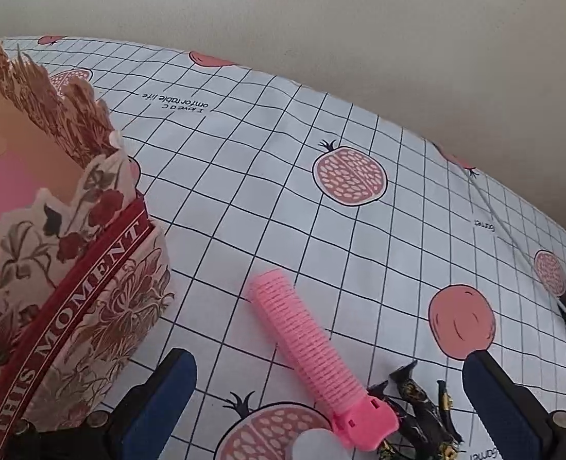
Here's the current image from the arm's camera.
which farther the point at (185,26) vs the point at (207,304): the point at (185,26)
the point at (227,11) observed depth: 303 mm
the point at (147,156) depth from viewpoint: 216 mm
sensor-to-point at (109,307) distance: 99 mm
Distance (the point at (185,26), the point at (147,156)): 229 mm
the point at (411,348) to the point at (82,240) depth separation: 105 mm
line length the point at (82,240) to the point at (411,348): 188 mm
